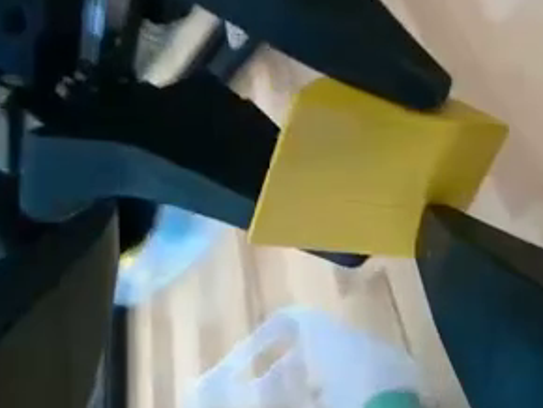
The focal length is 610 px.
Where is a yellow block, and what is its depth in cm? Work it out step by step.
Pixel: (373, 160)
Edges: (274, 158), (475, 194)
Span in pixels = √((475 - 274)² + (194 - 158)²) = 204 px
Physical span ≈ 3.7 cm
Distance from the camera = focal length · physical span / span in pixels = 610 · 3.7 / 204 = 11.1 cm
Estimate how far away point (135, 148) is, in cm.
13.4
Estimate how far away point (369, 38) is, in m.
0.10
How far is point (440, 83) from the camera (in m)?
0.10
